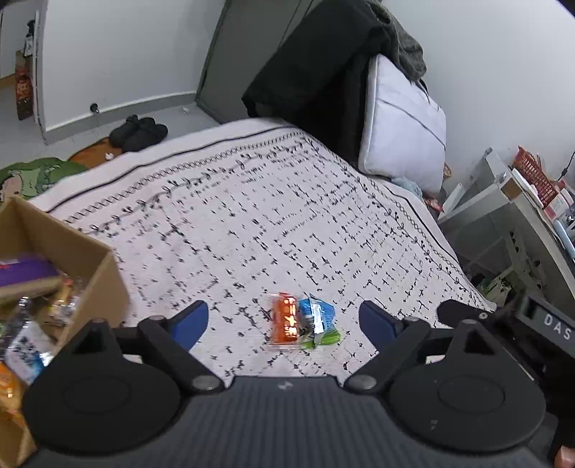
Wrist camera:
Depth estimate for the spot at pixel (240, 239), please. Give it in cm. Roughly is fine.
33
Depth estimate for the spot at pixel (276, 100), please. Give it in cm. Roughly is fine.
51
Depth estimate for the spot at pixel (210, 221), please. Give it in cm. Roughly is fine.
33
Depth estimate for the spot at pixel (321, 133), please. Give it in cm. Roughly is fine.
55
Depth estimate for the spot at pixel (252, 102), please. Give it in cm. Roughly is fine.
55
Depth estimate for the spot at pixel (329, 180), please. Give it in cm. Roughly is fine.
48
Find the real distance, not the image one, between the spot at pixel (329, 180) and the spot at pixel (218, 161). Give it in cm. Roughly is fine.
20
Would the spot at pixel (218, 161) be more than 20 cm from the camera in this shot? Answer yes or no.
yes
